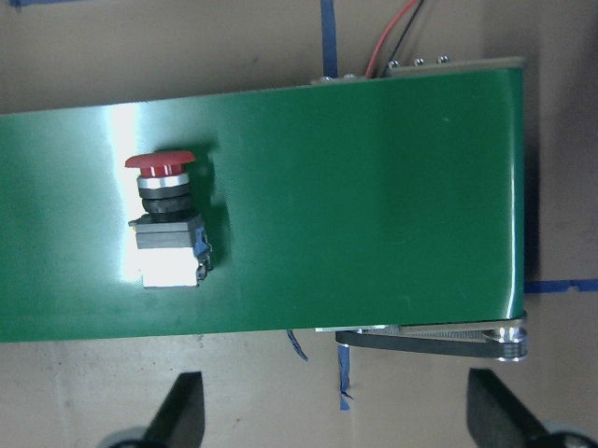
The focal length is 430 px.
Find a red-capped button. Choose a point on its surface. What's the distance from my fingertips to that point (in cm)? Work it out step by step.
Where the fingertips would meet: at (332, 380), depth ≈ 16.0 cm
Red-capped button: at (164, 163), depth ≈ 24.4 cm
Forward = object depth - fingertip depth = 24.4 - 16.0 = 8.4 cm
Right of the fingertips ≈ -8.8 cm
Down from the fingertips ≈ -9.1 cm
Straight-line distance = √(forward² + right² + down²) = √(8.4² + (-8.8)² + (-9.1)²) = 15.2 cm
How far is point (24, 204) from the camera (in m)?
0.277
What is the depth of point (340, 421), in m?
0.370
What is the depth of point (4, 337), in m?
0.291
